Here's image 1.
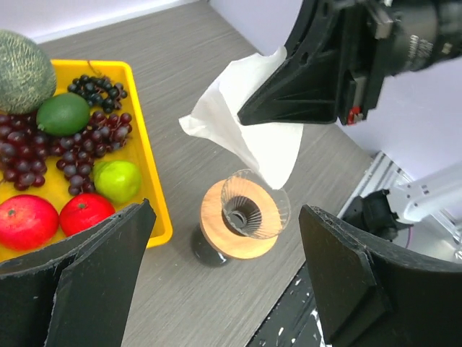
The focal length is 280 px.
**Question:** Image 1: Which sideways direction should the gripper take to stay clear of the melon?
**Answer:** Right

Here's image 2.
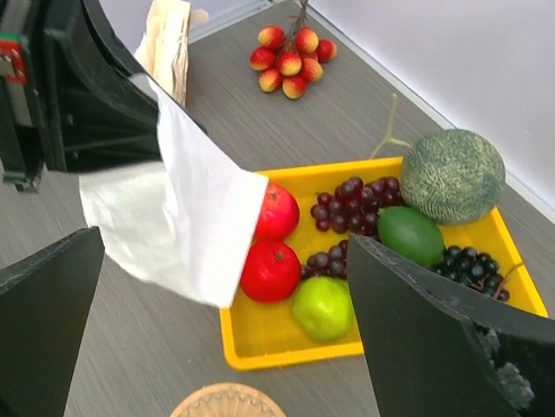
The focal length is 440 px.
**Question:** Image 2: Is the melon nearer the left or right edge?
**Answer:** Right

